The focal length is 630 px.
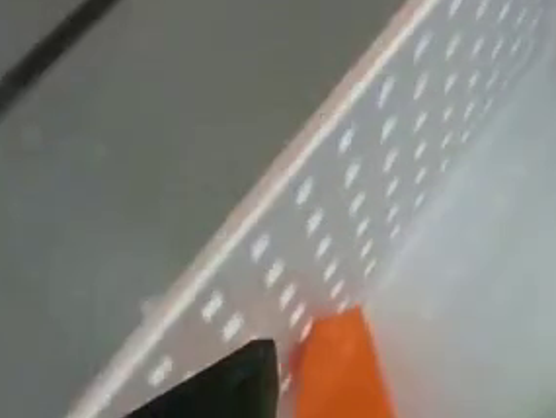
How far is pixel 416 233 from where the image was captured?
278 millimetres

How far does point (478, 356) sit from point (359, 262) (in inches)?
2.49

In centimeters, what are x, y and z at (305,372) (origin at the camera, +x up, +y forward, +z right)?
(-6.0, 23.0, 1.0)

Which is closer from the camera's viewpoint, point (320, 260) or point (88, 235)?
point (320, 260)

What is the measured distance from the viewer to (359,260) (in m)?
0.249

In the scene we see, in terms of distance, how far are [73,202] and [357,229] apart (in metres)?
0.247

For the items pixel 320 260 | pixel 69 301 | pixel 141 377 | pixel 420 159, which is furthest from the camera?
pixel 69 301

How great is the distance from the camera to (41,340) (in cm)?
38.2

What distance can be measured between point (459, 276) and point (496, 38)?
0.332 ft

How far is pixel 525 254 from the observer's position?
0.863ft

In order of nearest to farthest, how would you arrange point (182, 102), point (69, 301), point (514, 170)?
point (514, 170) → point (69, 301) → point (182, 102)

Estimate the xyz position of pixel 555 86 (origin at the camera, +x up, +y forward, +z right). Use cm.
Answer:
(6.1, 29.9, 13.7)

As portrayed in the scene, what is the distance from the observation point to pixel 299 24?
44.9 cm

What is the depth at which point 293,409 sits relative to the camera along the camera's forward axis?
24.0 centimetres

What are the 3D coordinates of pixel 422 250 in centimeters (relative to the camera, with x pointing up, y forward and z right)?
(-1.9, 27.4, 6.4)

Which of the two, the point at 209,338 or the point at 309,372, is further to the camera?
the point at 309,372

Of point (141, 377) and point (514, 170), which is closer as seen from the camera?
point (141, 377)

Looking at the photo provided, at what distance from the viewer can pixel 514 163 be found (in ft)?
0.936

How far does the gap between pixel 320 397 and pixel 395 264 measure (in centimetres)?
7.5

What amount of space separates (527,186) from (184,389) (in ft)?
0.764

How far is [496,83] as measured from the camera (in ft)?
0.924

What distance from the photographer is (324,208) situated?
198 millimetres

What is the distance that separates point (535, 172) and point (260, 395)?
0.746ft
